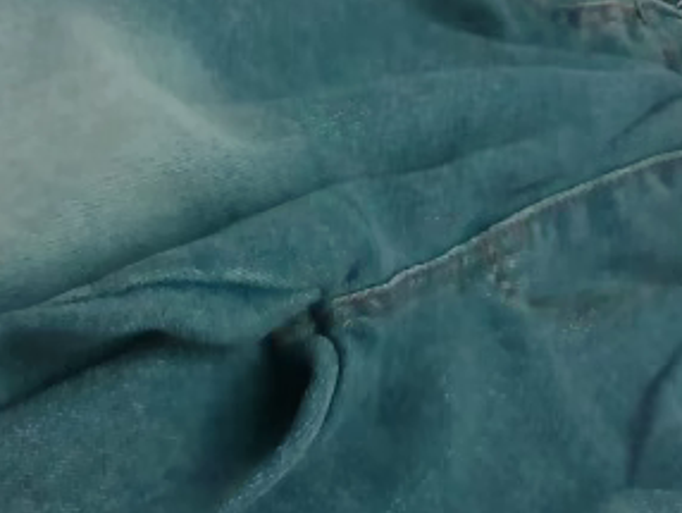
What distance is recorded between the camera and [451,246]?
1.270ft

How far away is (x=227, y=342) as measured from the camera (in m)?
0.301

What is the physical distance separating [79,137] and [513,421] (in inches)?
5.15

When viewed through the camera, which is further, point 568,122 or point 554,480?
point 568,122

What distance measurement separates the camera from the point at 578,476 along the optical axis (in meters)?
0.374

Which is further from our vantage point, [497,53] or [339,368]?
[497,53]

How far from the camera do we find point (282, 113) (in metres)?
0.378

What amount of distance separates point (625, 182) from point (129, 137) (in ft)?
0.555

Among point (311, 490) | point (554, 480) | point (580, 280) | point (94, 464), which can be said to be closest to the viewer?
point (94, 464)

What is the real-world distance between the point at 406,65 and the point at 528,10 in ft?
0.212

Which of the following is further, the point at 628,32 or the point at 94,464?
the point at 628,32

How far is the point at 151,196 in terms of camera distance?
33.5cm

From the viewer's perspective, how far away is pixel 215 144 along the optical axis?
13.97 inches

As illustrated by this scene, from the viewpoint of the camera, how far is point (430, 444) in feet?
1.147

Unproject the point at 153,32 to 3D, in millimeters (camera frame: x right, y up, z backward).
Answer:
(-49, 59, -382)

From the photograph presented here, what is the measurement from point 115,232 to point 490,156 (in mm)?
121

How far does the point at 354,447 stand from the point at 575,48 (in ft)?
0.697

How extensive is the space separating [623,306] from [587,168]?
0.042 m

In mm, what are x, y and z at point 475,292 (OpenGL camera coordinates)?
(36, -10, -393)

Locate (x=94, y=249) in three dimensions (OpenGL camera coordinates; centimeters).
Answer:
(-5.4, 0.2, -31.7)

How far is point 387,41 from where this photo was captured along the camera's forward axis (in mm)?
446

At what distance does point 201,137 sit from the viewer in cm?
35.5

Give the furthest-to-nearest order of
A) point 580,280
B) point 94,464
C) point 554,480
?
point 580,280 → point 554,480 → point 94,464
